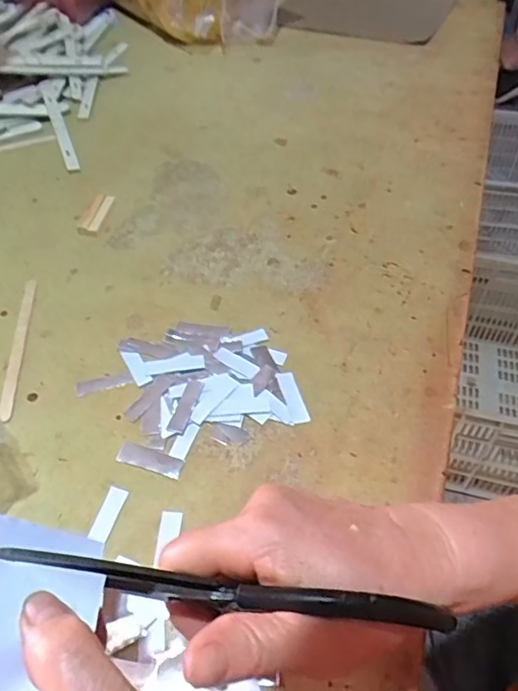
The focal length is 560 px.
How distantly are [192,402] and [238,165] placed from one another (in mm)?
343

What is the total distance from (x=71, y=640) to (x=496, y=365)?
1400mm

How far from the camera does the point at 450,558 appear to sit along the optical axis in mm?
239

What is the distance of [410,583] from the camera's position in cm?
22.6

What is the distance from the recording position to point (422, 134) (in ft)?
2.272

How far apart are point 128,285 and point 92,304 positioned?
3.8cm

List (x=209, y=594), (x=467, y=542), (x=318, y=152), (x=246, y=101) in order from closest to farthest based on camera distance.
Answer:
(x=209, y=594), (x=467, y=542), (x=318, y=152), (x=246, y=101)

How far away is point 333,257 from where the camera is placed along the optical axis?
0.534 metres

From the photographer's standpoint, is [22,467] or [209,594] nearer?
[209,594]

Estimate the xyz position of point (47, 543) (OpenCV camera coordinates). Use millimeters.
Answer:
(-80, 75, 208)

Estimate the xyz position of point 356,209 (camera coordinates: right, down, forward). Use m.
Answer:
(0.100, -0.139, 0.585)

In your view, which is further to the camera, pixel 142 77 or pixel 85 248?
pixel 142 77

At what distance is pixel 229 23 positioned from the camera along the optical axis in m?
0.871

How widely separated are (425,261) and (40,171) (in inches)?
17.23

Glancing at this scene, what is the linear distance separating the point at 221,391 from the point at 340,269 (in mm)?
175

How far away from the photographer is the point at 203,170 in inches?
25.09

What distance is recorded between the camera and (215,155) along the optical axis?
661mm

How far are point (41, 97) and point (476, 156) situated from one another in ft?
1.792

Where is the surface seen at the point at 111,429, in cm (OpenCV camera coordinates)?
(-10.7, 6.1, 40.2)

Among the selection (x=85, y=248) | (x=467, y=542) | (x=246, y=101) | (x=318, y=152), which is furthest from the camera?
(x=246, y=101)

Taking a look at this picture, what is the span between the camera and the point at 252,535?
22.5 centimetres

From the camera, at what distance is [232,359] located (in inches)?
17.50

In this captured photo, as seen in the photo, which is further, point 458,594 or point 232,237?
point 232,237
